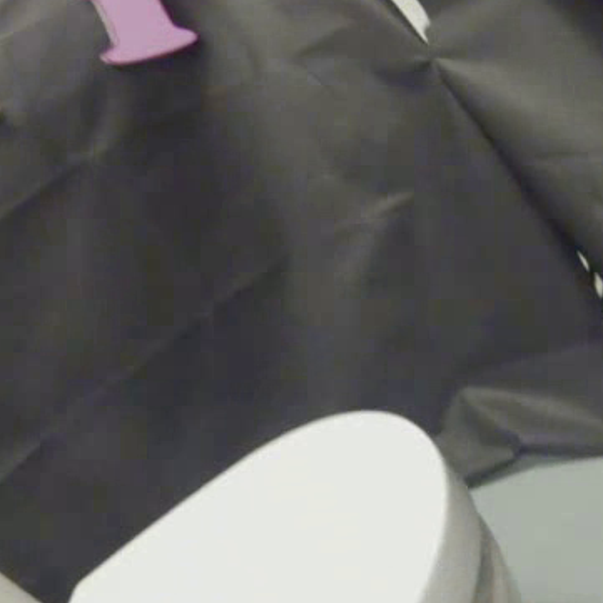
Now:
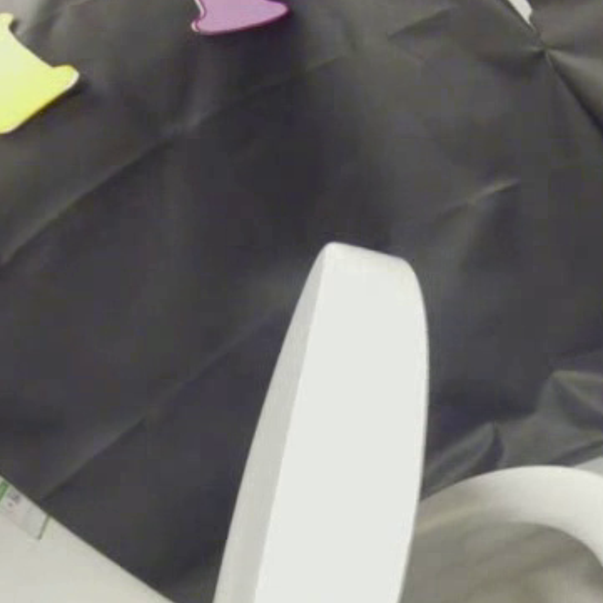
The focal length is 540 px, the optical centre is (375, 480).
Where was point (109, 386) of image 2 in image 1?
[18, 405]
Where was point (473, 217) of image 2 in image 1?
[369, 235]
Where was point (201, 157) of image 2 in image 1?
[103, 184]
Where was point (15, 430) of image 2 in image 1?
out of view
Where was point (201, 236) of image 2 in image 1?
[101, 259]
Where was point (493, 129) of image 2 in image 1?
[384, 144]
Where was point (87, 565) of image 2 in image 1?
out of view
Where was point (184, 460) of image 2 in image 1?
[90, 479]
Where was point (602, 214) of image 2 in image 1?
[496, 224]
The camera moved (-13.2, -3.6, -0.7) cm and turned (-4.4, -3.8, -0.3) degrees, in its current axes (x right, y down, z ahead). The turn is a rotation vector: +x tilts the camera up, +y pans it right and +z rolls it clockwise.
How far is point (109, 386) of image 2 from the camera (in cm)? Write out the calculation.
In image 1: (18, 405)
Lens distortion: too large to triangulate
Depth ≈ 86.8 cm
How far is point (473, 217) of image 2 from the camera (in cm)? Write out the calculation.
In image 1: (369, 235)
Lens distortion: too large to triangulate
Depth ≈ 81.4 cm
